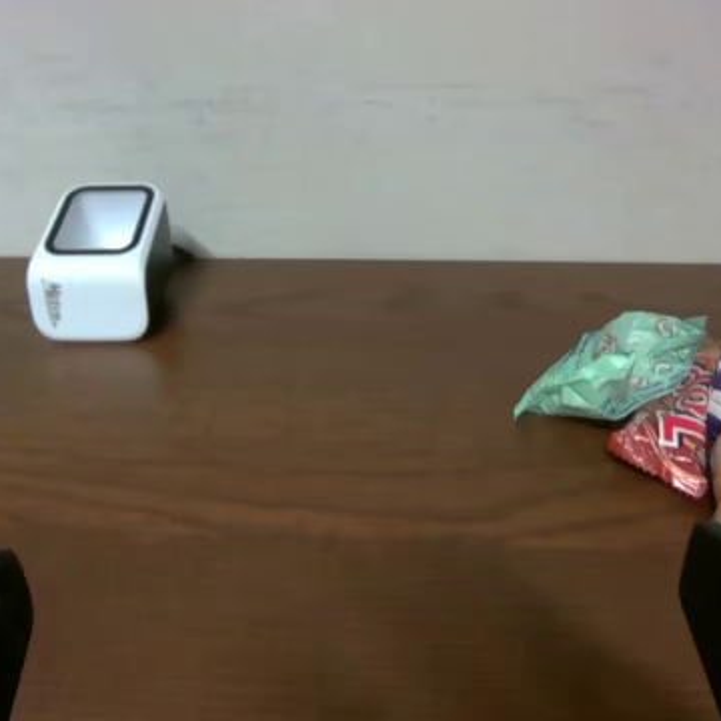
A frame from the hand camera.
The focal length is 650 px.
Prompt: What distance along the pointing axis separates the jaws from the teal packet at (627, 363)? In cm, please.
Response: 26.6

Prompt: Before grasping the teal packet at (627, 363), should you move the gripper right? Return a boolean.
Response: True

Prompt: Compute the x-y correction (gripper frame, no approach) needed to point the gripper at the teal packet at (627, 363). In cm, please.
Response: 16.4 right, 8.6 down

